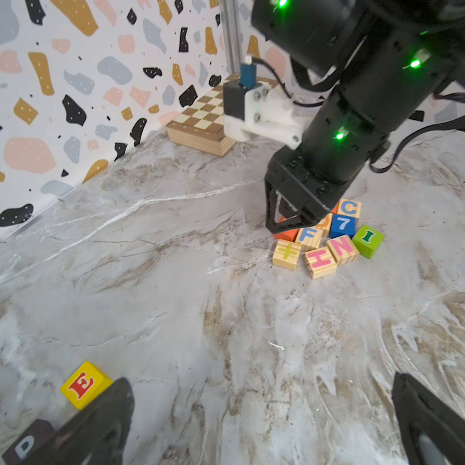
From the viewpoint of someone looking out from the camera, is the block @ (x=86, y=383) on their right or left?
Left
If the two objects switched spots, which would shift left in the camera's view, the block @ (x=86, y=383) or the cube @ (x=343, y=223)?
The cube
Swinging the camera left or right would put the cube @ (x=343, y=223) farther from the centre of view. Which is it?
Left
